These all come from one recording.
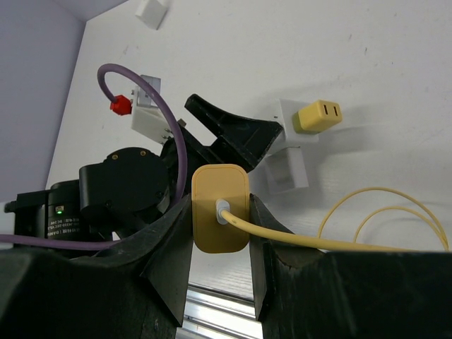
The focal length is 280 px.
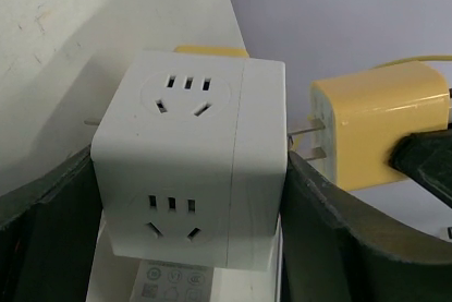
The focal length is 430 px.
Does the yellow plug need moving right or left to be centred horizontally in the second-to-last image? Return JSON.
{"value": "left"}
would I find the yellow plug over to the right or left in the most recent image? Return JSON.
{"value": "right"}
